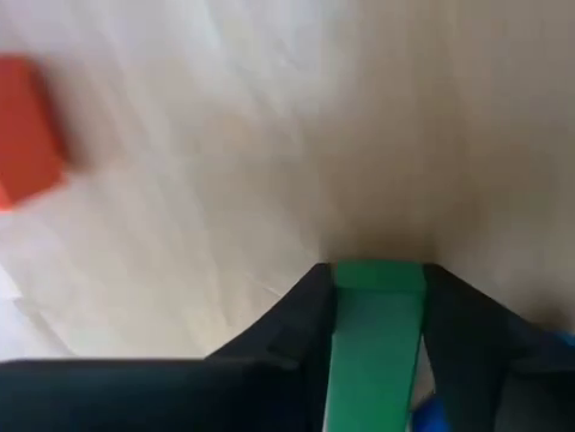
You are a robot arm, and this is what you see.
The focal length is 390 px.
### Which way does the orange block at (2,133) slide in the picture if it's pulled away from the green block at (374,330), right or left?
Left.

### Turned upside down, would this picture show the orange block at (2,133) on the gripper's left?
No.

